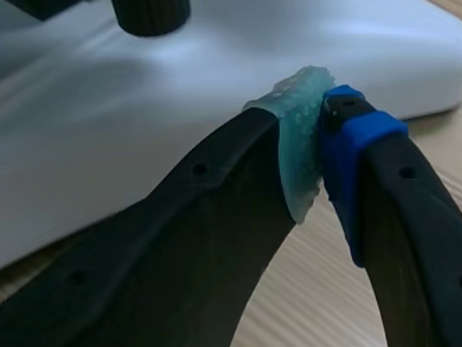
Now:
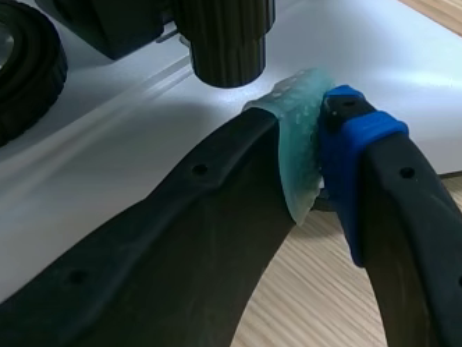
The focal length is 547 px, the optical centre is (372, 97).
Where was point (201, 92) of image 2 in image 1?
[132, 47]
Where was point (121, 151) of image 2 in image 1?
[55, 109]
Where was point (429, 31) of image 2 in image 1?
out of view
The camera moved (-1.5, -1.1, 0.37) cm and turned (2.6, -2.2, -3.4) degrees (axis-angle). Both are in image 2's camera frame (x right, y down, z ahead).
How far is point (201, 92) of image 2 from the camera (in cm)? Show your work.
In image 1: (132, 47)
Lens distortion: small
With the camera's turn undone = (132, 47) rotated by (-2.6, 2.2, 3.4) degrees = (160, 59)
Disparity in x = 160 − 201 = -41 px
Pixels from centre = 160 − 372 = -212 px
Depth = (focal length × move right − pixels from centre × move ahead) ÷ disparity = (547 × (-1.5) − (-212) × 0.37) ÷ (-41) = (-820.5 − (-78.44)) ÷ (-41) = -742.06 ÷ (-41) = 18.1 cm
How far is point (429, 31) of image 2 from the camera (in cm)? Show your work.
In image 1: out of view, so can't triangulate
Estimated depth ≈ 24.8 cm
